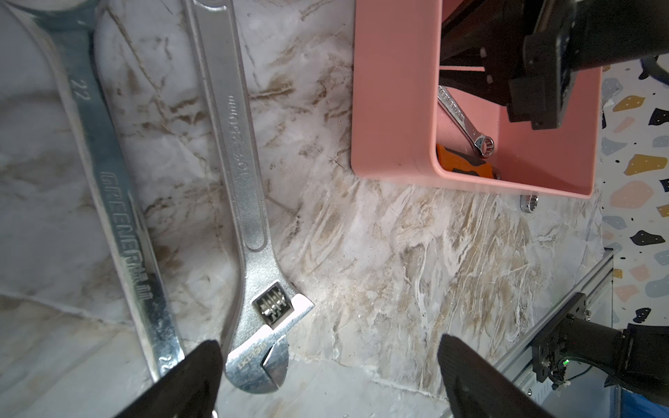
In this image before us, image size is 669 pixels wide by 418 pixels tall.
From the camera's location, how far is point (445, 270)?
25.4 centimetres

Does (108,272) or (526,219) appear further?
(526,219)

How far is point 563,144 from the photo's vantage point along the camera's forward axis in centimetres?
23.5

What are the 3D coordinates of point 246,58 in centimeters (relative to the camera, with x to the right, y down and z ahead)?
(-5.3, -9.3, 14.7)

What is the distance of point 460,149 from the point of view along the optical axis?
9.84 inches

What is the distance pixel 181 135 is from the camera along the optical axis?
0.133m

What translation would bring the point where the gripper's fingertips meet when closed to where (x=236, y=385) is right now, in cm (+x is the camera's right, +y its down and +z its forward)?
(-5.8, 4.5, 4.7)

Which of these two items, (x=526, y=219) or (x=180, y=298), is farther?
(x=526, y=219)

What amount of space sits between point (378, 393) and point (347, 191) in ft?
0.574

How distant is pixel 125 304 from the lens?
12.4 cm

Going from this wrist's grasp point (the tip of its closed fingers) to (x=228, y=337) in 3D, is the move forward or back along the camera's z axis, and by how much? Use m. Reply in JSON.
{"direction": "forward", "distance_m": 0.052}

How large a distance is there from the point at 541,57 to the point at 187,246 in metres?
0.214

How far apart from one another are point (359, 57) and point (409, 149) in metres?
0.090

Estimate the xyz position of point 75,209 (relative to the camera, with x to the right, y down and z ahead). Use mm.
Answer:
(-124, -3, 113)

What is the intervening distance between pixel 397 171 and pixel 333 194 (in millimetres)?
55

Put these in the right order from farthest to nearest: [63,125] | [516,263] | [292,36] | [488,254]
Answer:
[516,263]
[488,254]
[292,36]
[63,125]

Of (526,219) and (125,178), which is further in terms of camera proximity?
(526,219)

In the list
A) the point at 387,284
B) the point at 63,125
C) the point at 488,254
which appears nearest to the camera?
the point at 63,125

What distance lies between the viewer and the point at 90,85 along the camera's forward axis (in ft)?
0.366

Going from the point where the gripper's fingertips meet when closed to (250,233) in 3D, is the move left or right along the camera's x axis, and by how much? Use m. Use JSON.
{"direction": "left", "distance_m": 0.050}

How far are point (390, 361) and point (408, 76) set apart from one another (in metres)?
0.219

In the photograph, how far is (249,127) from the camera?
143mm

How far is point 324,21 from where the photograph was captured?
172 mm

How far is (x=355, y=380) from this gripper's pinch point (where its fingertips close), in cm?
13.5

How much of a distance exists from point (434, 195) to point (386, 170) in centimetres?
11.4

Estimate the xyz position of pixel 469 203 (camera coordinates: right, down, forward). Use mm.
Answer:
(159, -14, 270)

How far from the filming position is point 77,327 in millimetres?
116
